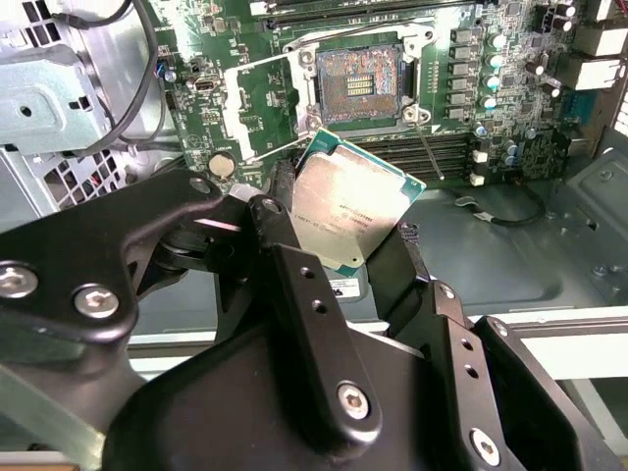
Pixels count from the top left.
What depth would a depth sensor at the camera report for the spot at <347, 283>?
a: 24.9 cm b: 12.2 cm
a
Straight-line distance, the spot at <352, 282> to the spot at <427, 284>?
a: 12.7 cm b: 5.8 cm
a
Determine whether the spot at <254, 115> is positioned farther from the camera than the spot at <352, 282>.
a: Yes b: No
a
